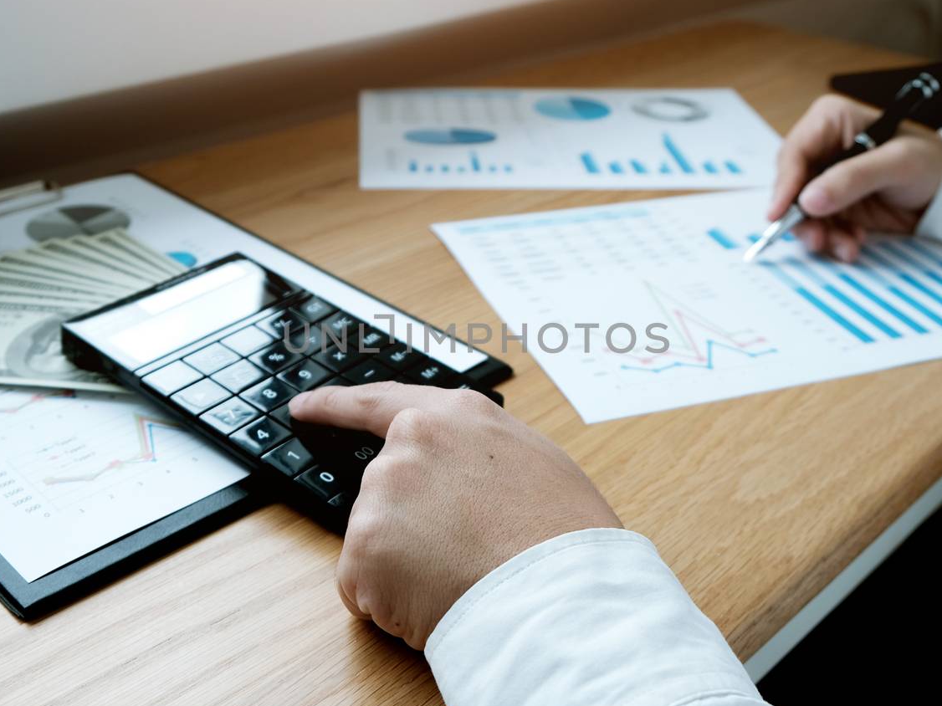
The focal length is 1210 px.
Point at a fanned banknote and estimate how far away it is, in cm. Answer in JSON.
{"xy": [16, 315], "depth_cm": 50.5}
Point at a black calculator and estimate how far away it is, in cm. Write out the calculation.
Pixel: (258, 365)
Endpoints: (65, 322), (499, 402)
Span in pixels = sqrt((499 - 65)**2 + (402 - 322)**2) = 441 px
Real span ~ 16.8 cm
Distance = focal length * real span / span in pixels = 1210 * 16.8 / 441 = 46.1 cm
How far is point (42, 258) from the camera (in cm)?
54.9
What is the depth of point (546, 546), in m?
0.375
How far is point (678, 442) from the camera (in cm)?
46.1
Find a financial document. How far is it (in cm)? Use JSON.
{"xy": [739, 314], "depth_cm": 53.7}
